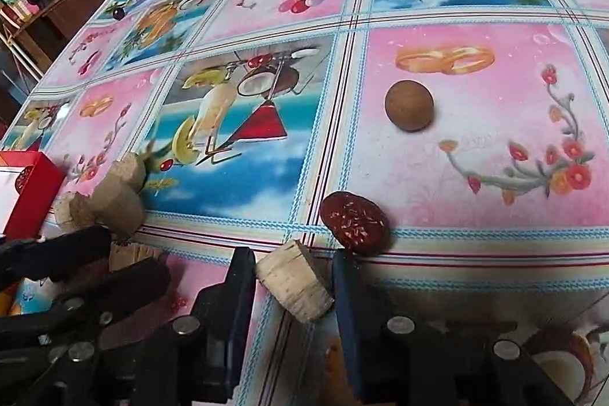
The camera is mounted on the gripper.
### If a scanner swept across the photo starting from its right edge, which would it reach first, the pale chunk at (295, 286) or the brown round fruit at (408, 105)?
the brown round fruit

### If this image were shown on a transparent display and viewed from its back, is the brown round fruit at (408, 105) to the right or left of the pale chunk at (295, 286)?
left

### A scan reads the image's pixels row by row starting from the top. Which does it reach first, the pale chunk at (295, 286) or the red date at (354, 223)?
the red date

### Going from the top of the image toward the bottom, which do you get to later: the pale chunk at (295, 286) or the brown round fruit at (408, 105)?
the pale chunk

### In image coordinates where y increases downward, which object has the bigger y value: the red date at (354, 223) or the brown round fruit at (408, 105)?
the red date

